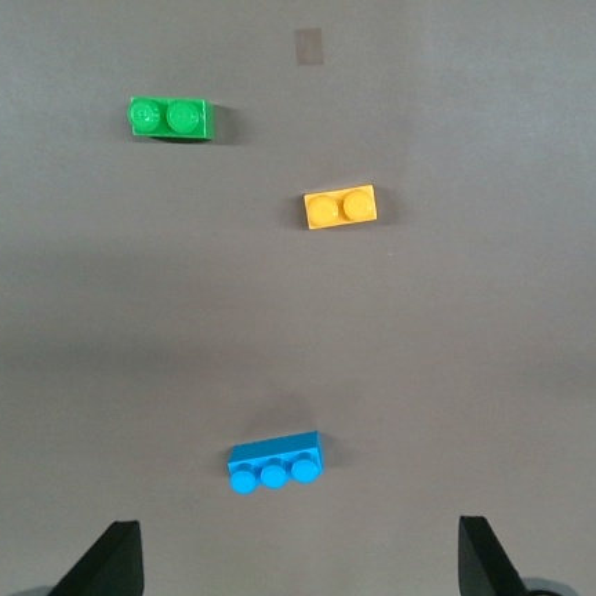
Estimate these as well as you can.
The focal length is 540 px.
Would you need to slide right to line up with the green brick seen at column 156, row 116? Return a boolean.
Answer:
false
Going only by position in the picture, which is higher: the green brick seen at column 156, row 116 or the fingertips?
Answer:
the green brick seen at column 156, row 116
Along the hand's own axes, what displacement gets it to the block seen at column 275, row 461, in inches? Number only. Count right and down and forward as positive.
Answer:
[-2.1, 4.3, 14.7]
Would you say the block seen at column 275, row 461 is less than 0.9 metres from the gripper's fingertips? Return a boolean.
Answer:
true
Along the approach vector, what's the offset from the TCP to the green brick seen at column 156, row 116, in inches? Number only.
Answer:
11.6
